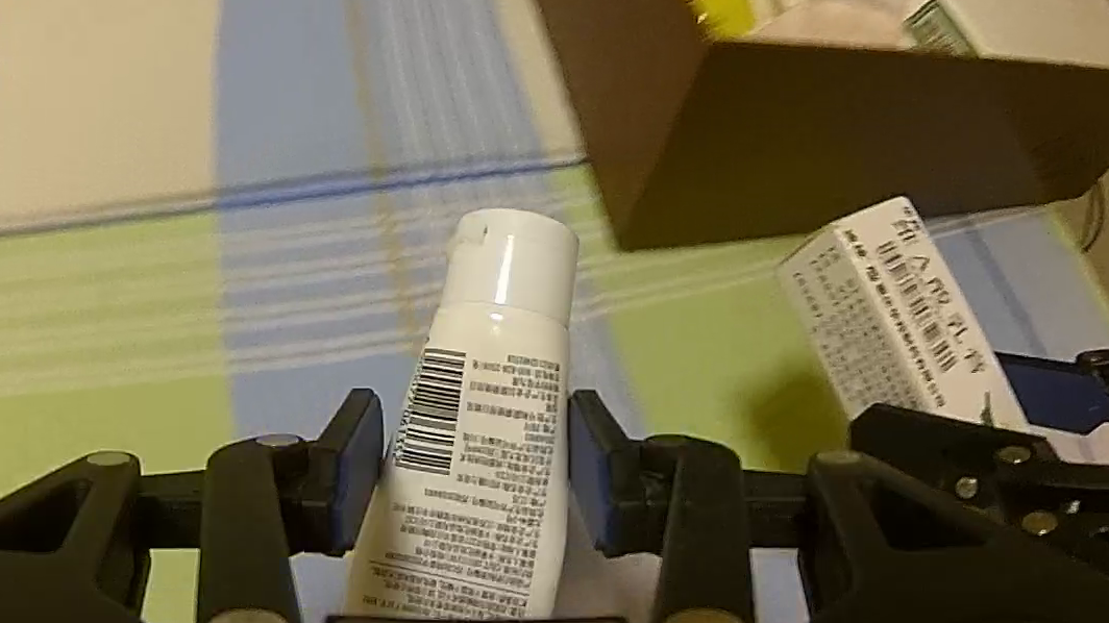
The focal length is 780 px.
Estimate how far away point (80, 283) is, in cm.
28.5
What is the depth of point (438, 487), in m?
0.139
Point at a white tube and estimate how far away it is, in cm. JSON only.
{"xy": [464, 523], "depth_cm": 13.5}
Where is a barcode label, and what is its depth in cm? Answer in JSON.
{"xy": [429, 420], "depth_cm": 14.5}
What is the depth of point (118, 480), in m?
0.088
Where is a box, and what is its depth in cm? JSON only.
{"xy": [707, 138], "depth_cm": 27.1}
